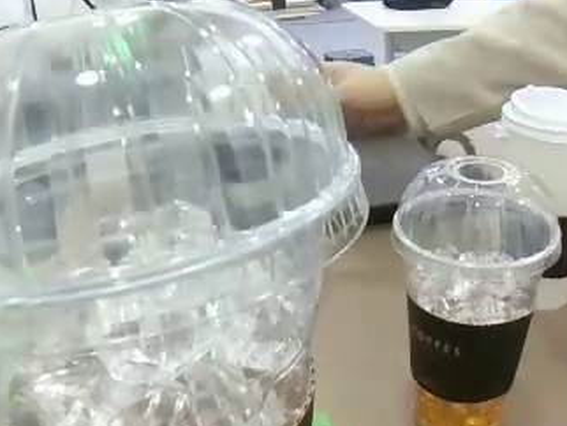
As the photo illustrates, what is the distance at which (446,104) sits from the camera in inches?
24.82

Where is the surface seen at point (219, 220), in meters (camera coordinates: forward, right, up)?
(0.082, -0.008, -0.001)

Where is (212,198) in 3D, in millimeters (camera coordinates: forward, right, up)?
(83, -9, 2)

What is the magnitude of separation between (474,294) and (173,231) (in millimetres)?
261

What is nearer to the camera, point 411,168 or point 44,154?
point 44,154

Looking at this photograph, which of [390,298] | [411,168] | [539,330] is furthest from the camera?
[411,168]

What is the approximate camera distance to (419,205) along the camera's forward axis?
32.6 cm

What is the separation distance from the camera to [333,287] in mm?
561

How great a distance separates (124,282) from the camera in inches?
3.00

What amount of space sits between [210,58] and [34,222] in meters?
0.032

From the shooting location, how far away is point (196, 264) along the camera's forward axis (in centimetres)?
7.9

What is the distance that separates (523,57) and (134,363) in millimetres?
578

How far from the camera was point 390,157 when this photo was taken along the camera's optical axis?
2.698ft

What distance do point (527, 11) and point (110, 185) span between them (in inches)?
23.32

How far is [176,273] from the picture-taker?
7.8cm

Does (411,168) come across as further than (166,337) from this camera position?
Yes

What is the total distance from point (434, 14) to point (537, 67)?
153.6cm

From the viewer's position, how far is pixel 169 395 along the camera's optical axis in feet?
0.281

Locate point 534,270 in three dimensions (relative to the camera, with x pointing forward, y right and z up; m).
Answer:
(0.302, 0.126, -0.027)

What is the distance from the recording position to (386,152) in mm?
841

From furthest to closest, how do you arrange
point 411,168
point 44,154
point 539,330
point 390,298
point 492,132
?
point 492,132
point 411,168
point 390,298
point 539,330
point 44,154

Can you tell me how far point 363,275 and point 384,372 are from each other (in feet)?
0.455

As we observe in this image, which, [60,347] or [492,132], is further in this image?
[492,132]
